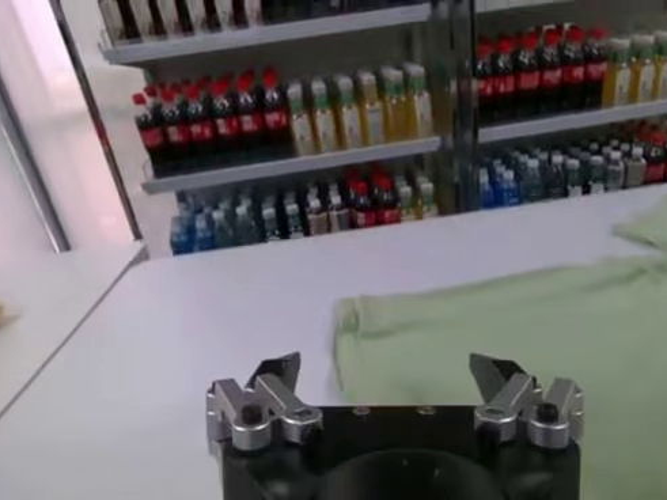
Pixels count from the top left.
Query: Am I right that the spot at (x=582, y=184) is closer to the camera than the spot at (x=194, y=438), or not?
Result: No.
Query: Am I right that the spot at (x=8, y=113) is closer to the camera than the spot at (x=79, y=398), or not?
Result: No.
Query: Am I right that the spot at (x=463, y=228) is closer to the camera than the spot at (x=201, y=74), or not?
Result: Yes.
Query: What distance separates the spot at (x=582, y=184) from the spot at (x=79, y=398)? A rough figure will do. Write numbers in words.
Result: Five feet.
Query: At what distance from the camera does the spot at (x=174, y=189) appear? A rough figure will do. Write numbers in words.
Result: Four feet.
Query: If you stretched a string from the spot at (x=194, y=438) straight to the spot at (x=201, y=74), how long would it be? A rough figure will do. Write numbers in words.
Result: Five feet.
